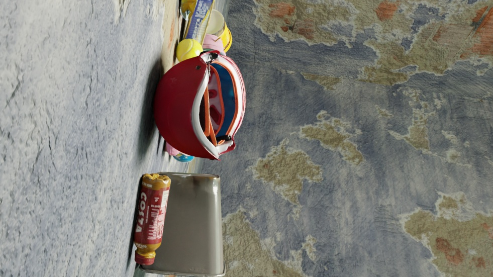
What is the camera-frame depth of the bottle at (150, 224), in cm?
92.0
